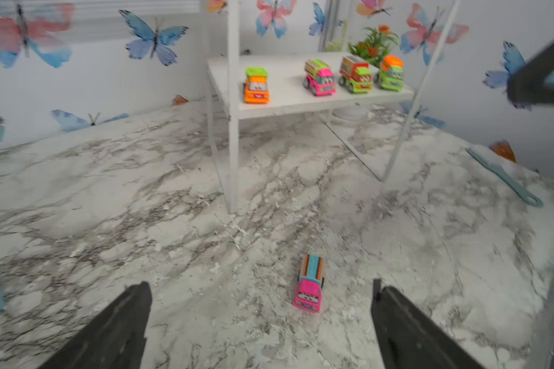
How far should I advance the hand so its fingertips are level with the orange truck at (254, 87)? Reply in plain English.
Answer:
The approach depth from the fingertips to the orange truck at (254, 87) is about 23.6 cm.
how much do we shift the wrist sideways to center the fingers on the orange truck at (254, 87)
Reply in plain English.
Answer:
Centering the tool tip on the orange truck at (254, 87) calls for a sideways translation of 0.6 cm left.
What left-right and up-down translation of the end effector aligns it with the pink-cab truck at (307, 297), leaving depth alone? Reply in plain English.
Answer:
In the plane perpendicular to the gripper's axis, the tool must move to align with the pink-cab truck at (307, 297) by 5.2 cm right and 17.0 cm down.
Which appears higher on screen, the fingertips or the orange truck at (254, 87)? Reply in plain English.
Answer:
In the photo, the orange truck at (254, 87) appears higher than the fingertips.
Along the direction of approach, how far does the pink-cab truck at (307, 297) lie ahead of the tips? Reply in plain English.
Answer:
The forward distance from the fingertips along the gripper's pointing direction to the pink-cab truck at (307, 297) is 11.8 cm.
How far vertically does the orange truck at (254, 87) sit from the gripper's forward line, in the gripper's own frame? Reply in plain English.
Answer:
In the wrist view, the vertical jog that puts the tool tip in line with the orange truck at (254, 87) is 1.3 cm up.
